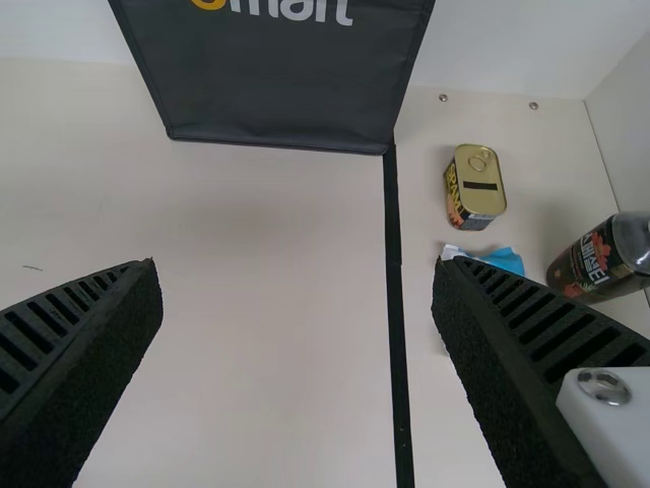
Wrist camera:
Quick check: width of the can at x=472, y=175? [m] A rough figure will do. Measured across, the can at x=472, y=175 comes to 0.06 m.
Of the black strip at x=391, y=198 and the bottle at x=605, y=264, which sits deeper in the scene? Seen from the camera, of the black strip at x=391, y=198 and the bottle at x=605, y=264 the further one is the black strip.
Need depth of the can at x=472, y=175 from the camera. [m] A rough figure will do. The range from the camera to the can at x=472, y=175 is 0.48 m.
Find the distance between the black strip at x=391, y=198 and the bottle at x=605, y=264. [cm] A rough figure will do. A straight line from the black strip at x=391, y=198 to the bottle at x=605, y=264 would be 24 cm long.
